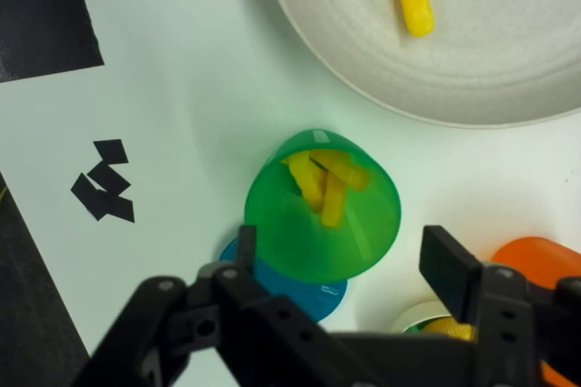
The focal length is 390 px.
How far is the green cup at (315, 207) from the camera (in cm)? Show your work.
Real span ≈ 8.1 cm
Edge pixels: (262, 167), (382, 257)
Span in pixels = √((382 - 262)² + (257 - 167)²) = 150 px
Distance = focal length × real span / span in pixels = 390 × 8.1 / 150 = 21.1 cm
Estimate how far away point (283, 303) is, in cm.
9.9
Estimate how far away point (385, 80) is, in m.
0.22
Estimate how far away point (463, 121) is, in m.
0.21
